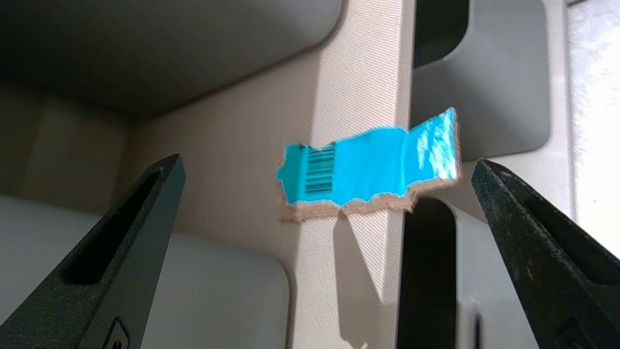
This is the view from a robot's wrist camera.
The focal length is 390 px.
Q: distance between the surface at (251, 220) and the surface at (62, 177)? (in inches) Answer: Approximately 12.2 inches.
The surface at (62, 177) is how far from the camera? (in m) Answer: Approximately 0.473 metres.
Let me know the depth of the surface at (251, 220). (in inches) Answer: Approximately 12.3 inches.
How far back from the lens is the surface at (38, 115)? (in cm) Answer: Approximately 44.2 centimetres.
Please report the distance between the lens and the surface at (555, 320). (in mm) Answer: Approximately 82 millimetres.
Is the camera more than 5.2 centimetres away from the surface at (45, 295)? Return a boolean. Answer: True
